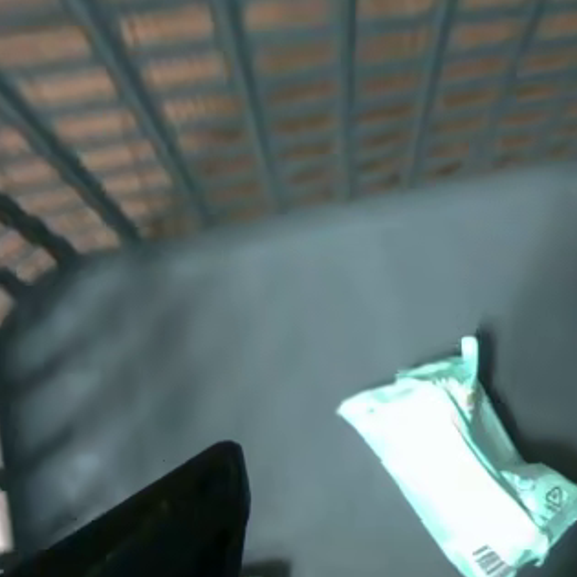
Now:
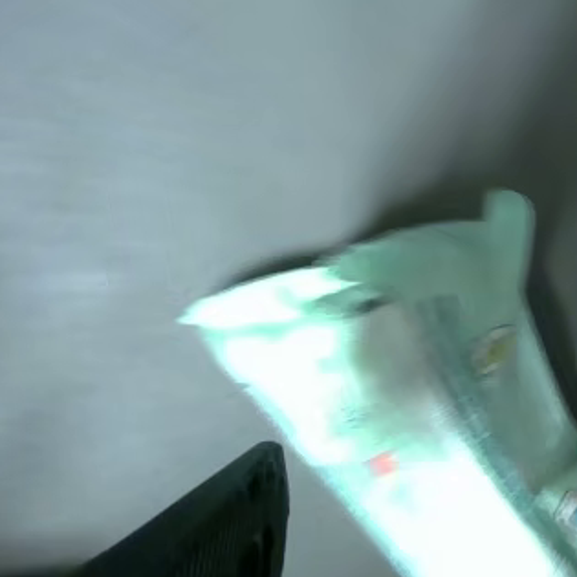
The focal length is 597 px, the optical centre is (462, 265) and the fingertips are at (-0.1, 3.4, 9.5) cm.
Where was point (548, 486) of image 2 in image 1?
[506, 470]
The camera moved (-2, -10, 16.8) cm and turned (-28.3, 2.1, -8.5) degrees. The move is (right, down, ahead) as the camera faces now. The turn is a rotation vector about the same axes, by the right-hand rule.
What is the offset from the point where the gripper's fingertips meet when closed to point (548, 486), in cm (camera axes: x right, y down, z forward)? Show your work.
Same point in image 1: (506, 470)
Lens distortion: small
Corrected for the turn = (506, 470) rotated by (28.3, -2.1, 8.5) degrees = (474, 170)
Parallax in y = 170 - 486 = -316 px
Pixels from centre = 170 - 265 = -95 px
Depth = (focal length * move down - pixels from centre * move ahead) / parallax = (597 * (-10) - (-95) * 16.8) / (-316) = (-5970 - (-1596)) / (-316) = -4374 / (-316) = 13.8 cm
Right of the camera = (x - centre x) * depth / focal length = (548 - 462) * 13.8 / 597 = 2.0 cm
Down from the camera = (y - centre y) * depth / focal length = (486 - 265) * 13.8 / 597 = 5.1 cm
From the fingertips = (right, down, depth) - fingertips = (2.0, 5.1, 13.8) - (-0.1, 3.4, 9.5) = (2.1, 1.7, 4.3) cm
Is that point where the fingertips would close? no
